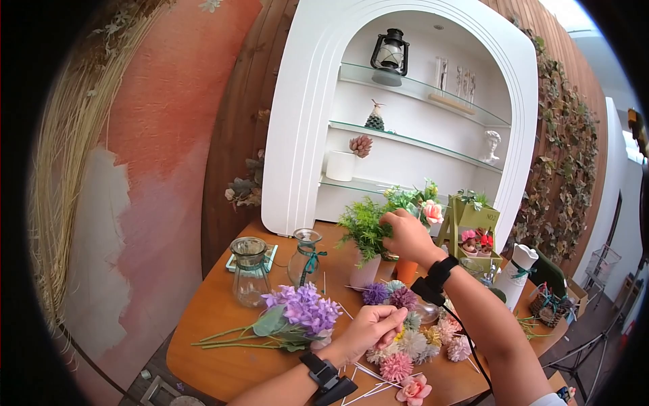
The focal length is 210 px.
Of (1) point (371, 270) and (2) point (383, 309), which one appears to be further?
(1) point (371, 270)

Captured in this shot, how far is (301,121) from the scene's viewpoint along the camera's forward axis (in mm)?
588

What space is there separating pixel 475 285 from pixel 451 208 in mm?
439

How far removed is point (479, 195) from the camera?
0.615 metres

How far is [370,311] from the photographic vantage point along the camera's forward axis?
0.286 m

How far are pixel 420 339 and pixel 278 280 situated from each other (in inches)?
15.60

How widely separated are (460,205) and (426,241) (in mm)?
369

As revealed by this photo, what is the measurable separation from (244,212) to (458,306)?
3.020 feet

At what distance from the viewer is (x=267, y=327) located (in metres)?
0.313

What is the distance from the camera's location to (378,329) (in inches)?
10.01

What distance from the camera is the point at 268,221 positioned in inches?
27.73

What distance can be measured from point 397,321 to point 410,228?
0.170 meters

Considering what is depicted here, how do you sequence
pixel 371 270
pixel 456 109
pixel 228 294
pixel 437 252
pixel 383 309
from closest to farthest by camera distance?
pixel 383 309 → pixel 437 252 → pixel 228 294 → pixel 371 270 → pixel 456 109

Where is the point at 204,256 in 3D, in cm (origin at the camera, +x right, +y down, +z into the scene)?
(-76.4, 25.0, 98.1)

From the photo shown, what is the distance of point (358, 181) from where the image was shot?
2.505 feet

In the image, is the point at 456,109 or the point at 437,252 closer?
the point at 437,252

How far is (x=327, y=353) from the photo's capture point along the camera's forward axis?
24.3cm

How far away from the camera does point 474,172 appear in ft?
2.741

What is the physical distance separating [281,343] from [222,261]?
30.1 cm

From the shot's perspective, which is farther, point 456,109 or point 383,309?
point 456,109

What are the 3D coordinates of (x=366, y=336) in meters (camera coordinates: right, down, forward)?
(0.038, 0.172, 0.249)

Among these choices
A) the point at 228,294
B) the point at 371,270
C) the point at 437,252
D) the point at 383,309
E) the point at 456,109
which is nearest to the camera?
the point at 383,309

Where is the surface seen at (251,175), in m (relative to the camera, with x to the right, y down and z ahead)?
(-0.361, -0.151, 0.792)
